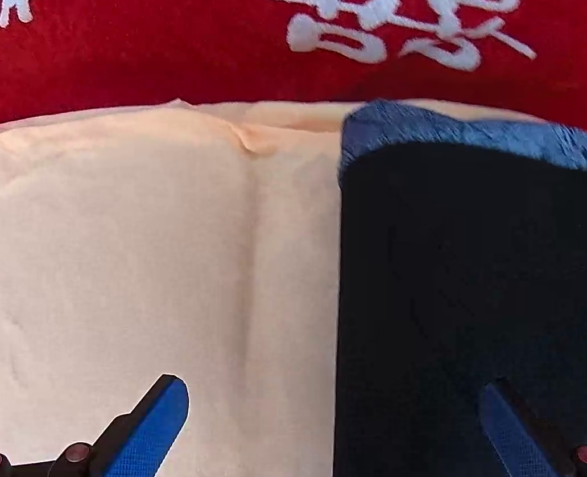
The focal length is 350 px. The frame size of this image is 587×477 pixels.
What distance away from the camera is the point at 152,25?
19.7cm

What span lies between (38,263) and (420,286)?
25.4 centimetres

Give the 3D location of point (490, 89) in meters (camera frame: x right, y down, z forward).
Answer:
(0.142, -0.117, 0.217)

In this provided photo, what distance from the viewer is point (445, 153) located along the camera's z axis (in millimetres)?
154

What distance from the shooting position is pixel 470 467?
0.107 meters

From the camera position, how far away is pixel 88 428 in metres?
0.180

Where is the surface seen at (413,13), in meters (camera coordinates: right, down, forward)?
(0.066, -0.137, 0.169)

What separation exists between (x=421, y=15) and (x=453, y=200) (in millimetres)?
120

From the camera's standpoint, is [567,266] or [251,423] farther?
[251,423]

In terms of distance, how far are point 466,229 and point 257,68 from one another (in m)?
0.180

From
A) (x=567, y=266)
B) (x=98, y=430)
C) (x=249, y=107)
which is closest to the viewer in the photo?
(x=567, y=266)

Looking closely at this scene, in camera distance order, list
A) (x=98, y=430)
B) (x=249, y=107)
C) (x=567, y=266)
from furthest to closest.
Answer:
(x=249, y=107) → (x=98, y=430) → (x=567, y=266)

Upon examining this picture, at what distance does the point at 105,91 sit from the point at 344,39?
0.192m

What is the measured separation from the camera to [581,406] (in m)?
0.109

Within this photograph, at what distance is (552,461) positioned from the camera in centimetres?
5.1

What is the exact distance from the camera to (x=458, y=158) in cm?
15.3

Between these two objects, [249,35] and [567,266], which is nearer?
[567,266]

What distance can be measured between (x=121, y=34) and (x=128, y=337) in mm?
210

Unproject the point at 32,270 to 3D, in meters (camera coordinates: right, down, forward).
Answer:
(-0.197, 0.017, 0.209)

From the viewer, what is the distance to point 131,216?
22.6cm

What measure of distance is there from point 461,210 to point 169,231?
17.7 cm

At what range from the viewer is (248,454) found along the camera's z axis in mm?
182
